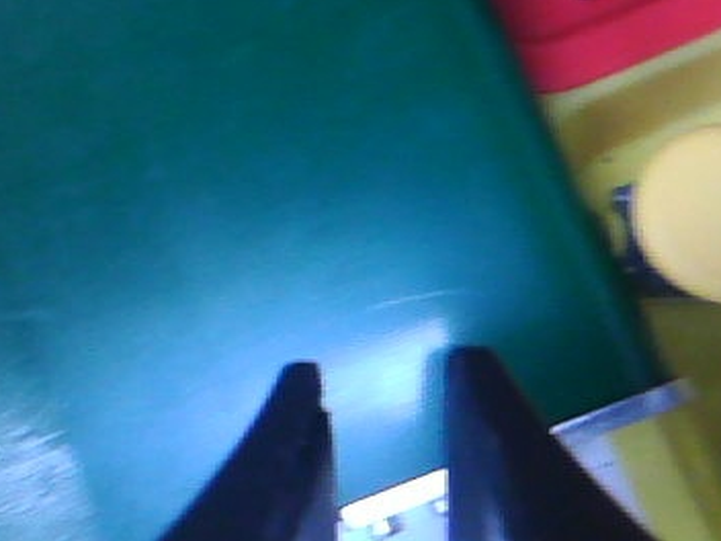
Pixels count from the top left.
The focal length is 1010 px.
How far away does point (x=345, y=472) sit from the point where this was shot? It's roughly 224mm from the lens.
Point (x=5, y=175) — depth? Roughly 242mm.
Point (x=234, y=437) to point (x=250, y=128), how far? Around 70mm, point to point.
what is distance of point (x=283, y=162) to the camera Its depth is about 234mm.
